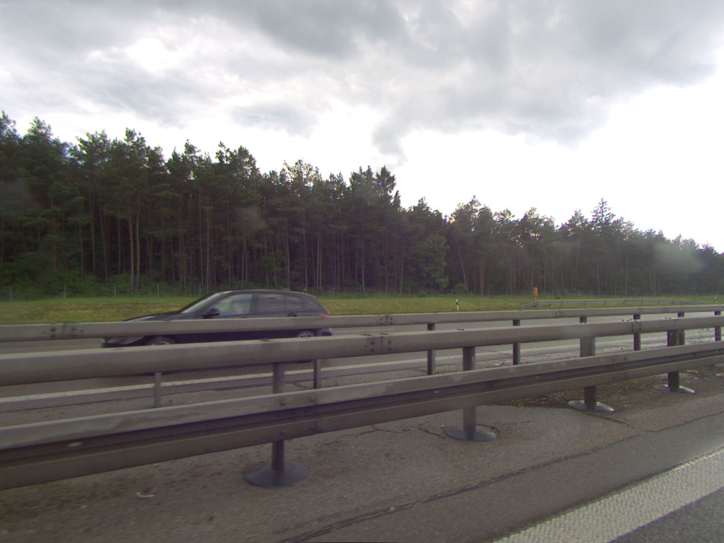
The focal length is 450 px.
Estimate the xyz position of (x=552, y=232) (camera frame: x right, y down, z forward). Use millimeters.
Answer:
(29805, -5854, 70247)

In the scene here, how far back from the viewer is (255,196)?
44.7 metres

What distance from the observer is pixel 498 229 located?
68482mm

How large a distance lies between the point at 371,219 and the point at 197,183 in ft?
70.0

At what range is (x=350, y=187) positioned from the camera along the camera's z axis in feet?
193

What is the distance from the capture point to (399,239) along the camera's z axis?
56.5 meters

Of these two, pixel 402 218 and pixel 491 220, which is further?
pixel 491 220

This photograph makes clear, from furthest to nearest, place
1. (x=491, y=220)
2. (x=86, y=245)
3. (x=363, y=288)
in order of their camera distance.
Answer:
1. (x=491, y=220)
2. (x=363, y=288)
3. (x=86, y=245)

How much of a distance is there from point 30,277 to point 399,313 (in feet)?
140

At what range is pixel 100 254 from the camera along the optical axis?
146 ft

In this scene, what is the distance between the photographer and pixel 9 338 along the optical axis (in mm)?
4267

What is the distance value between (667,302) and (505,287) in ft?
199

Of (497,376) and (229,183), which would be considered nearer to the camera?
(497,376)

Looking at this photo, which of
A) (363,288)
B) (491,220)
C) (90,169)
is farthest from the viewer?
(491,220)

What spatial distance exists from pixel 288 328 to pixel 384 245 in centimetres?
5287

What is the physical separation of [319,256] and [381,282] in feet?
32.9

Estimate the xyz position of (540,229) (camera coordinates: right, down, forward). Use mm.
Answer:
(28286, -6419, 71344)

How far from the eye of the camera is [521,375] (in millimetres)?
4345

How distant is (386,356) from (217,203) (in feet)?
150

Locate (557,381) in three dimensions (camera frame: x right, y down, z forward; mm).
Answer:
(2038, 1103, 4673)

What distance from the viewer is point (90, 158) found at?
41.0 metres

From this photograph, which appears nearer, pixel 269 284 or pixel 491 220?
pixel 269 284

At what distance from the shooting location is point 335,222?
49452 mm
